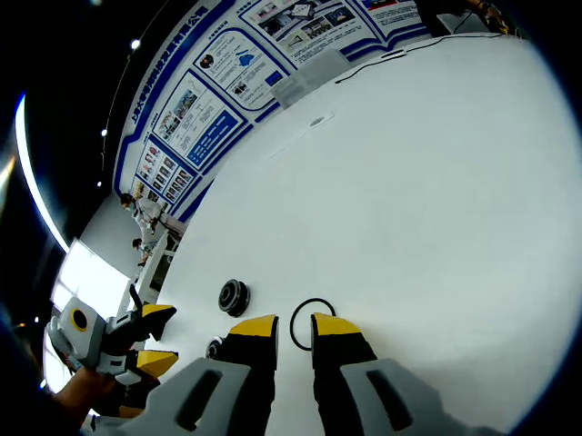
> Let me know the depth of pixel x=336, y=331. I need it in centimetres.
8.9
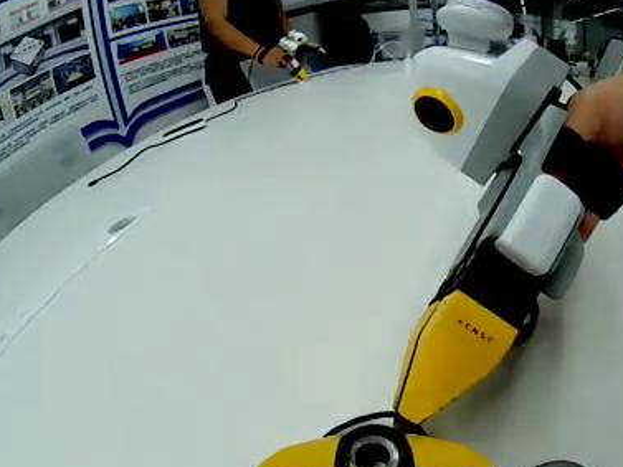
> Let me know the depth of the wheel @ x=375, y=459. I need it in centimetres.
11.1
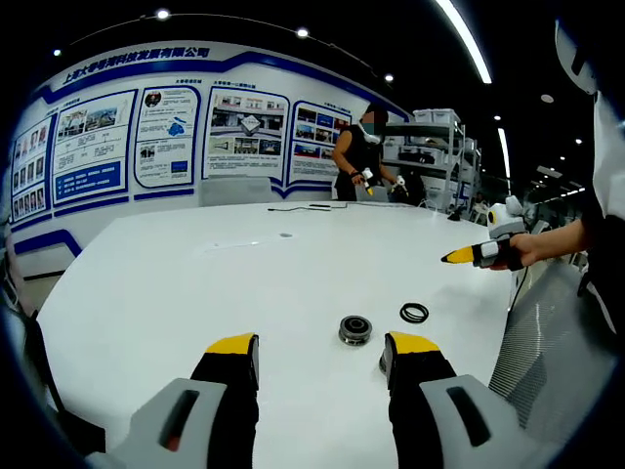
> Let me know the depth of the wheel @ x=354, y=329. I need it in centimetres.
23.5
